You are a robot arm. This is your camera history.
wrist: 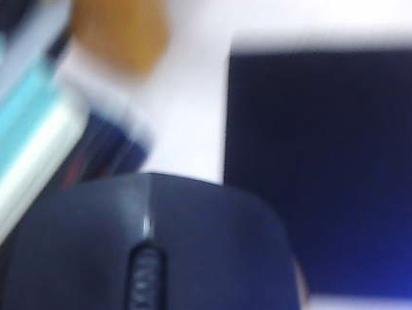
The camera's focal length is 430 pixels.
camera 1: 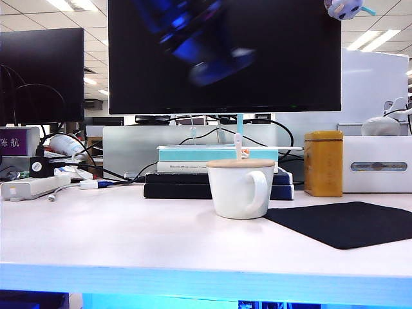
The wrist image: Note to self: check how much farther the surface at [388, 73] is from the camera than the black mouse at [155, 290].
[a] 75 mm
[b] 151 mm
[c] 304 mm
c

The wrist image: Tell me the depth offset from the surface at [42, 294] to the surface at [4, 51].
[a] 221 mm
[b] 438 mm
a

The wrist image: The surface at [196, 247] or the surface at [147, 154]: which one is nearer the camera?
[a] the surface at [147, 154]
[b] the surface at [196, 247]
b

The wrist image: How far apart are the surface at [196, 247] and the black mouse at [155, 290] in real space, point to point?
11 mm.

